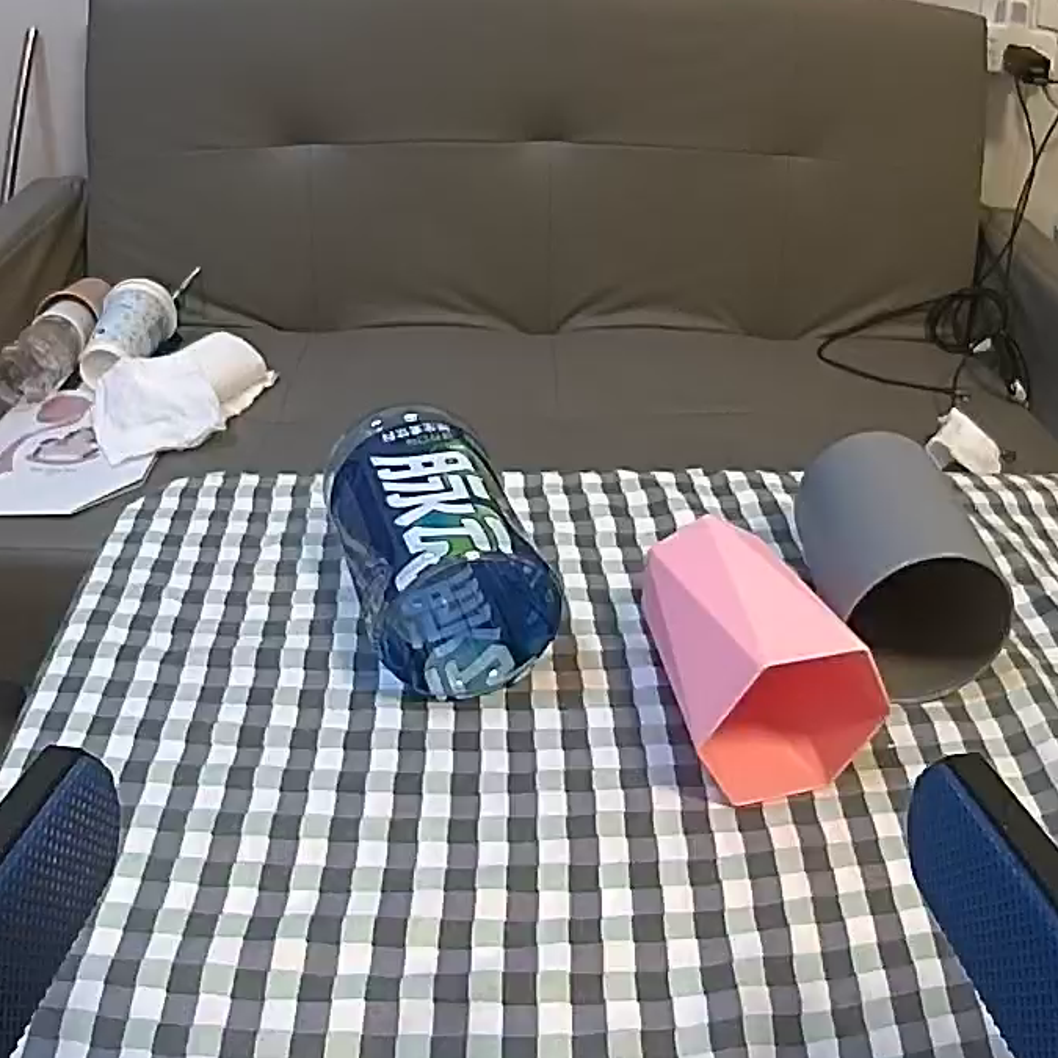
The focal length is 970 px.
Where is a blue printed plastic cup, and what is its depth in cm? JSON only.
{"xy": [447, 572], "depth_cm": 31.2}
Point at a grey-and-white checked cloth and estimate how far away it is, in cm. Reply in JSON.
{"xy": [486, 980], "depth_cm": 24.5}
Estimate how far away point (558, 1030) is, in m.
0.231
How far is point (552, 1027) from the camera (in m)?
0.232
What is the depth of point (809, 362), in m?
1.105
